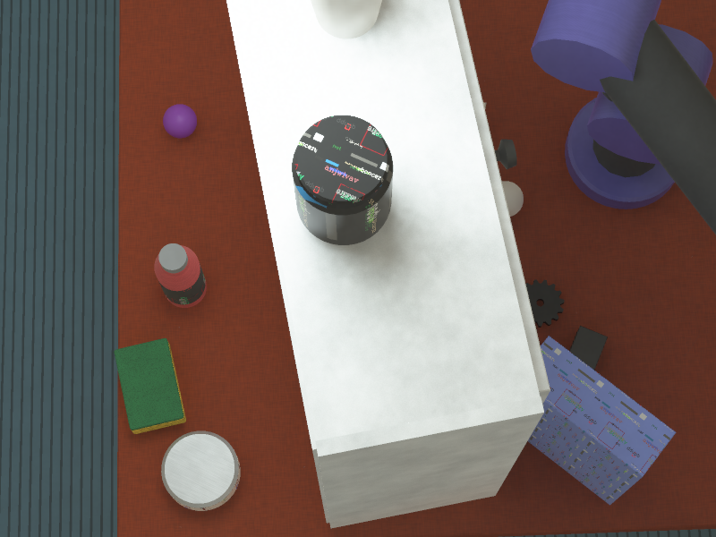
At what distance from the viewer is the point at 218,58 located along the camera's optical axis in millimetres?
1924

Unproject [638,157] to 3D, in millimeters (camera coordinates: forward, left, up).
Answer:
(1730, -303, 119)

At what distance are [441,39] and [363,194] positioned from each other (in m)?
0.218

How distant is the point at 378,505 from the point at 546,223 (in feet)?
1.359

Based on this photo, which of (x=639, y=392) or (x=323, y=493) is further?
(x=639, y=392)

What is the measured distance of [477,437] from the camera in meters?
1.352

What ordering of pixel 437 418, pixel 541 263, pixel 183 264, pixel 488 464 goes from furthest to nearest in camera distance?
pixel 541 263, pixel 183 264, pixel 488 464, pixel 437 418

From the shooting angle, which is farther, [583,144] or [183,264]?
[583,144]

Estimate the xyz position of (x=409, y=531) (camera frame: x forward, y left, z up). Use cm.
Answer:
(177.1, -5.7, -29.0)

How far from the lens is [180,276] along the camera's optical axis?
5.718ft

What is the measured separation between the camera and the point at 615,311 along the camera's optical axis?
1.838m

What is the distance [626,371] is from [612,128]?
30.1 centimetres

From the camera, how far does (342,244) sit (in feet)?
4.355

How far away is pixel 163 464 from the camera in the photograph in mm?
1759

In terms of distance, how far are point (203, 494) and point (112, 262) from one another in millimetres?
1098

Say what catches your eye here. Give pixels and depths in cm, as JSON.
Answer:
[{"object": "gear", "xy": [548, 301], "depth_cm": 183.4}, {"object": "can", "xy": [200, 471], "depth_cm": 175.5}]

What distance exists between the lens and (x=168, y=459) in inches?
69.22

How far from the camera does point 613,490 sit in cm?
170.3
